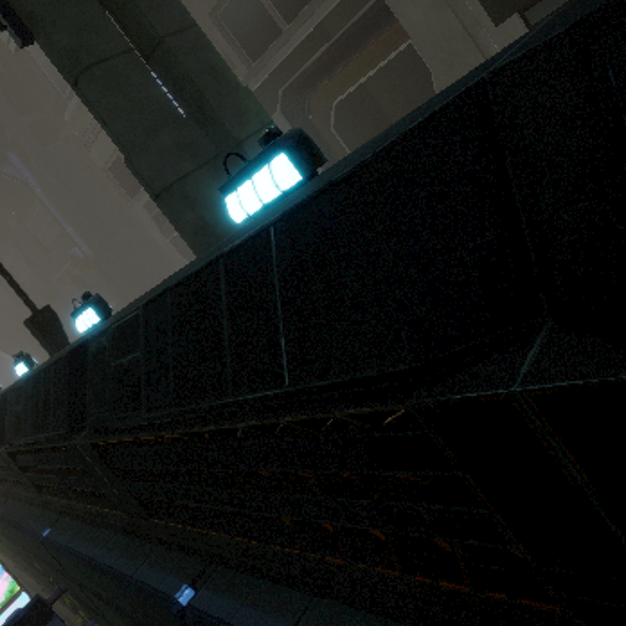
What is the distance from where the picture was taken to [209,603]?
5.02 metres

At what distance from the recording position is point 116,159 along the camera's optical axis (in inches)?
1293

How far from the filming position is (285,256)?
3.08 m

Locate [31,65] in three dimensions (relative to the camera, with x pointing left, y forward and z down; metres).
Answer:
(19.03, 37.42, -16.87)

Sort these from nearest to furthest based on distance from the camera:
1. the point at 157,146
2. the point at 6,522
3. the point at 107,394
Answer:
the point at 107,394 → the point at 157,146 → the point at 6,522

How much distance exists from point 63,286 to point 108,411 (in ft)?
150

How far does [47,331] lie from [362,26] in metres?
12.9

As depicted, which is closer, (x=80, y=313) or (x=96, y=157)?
(x=80, y=313)

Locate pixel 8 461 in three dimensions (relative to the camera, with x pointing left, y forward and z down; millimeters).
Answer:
(5706, 11829, 2635)

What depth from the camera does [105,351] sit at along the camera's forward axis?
5.97 m

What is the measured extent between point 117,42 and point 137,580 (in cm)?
615

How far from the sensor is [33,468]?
37.1 feet

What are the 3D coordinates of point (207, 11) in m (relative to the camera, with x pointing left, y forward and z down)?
(4.13, 21.04, -11.87)

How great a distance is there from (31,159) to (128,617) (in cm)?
3896

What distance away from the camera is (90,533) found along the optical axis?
8620 millimetres

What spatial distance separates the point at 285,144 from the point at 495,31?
16640mm

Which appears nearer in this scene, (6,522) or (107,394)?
(107,394)

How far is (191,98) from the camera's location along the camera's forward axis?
7830mm

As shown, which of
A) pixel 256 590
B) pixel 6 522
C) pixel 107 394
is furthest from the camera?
pixel 6 522

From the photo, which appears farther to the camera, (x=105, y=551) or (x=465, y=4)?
(x=465, y=4)

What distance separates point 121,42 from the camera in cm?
709

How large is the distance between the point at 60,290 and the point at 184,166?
49137mm

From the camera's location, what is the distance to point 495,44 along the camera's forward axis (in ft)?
56.5
